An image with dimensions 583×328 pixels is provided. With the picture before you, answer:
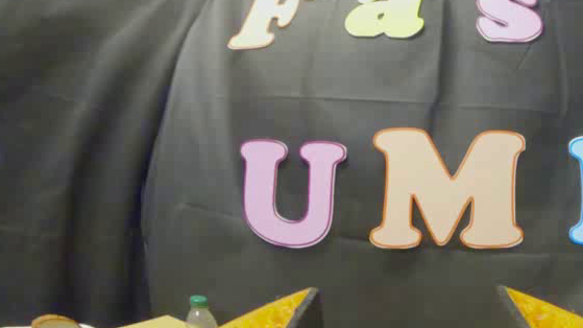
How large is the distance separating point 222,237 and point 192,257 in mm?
136

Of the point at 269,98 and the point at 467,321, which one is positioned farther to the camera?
the point at 269,98

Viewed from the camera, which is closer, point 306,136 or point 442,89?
point 442,89

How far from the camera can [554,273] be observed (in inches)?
21.21

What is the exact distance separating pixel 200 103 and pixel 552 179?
0.984 meters

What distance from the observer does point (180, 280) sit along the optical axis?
0.946 meters

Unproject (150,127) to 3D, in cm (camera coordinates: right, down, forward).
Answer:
(-47.7, -12.5, 105.9)

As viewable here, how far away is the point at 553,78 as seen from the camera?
1.972ft

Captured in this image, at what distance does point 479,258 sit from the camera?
62.6cm

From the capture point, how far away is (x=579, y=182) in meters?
0.544

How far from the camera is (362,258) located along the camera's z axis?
744 mm

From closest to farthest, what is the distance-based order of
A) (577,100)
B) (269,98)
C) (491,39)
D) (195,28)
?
(577,100) → (491,39) → (269,98) → (195,28)

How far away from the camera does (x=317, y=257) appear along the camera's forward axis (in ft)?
2.599

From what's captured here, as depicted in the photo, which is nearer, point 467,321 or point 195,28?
point 467,321

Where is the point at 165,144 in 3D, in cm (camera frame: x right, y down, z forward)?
(-41.9, -6.6, 106.2)

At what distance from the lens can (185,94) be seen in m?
1.069

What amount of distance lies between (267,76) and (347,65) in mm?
234

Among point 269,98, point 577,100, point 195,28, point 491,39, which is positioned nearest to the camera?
point 577,100

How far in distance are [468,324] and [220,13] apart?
1.295m

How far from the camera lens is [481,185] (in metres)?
0.639

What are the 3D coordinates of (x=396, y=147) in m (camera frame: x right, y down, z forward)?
(0.233, -0.042, 0.735)

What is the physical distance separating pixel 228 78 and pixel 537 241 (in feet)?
3.139

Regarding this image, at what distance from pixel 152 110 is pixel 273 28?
486mm
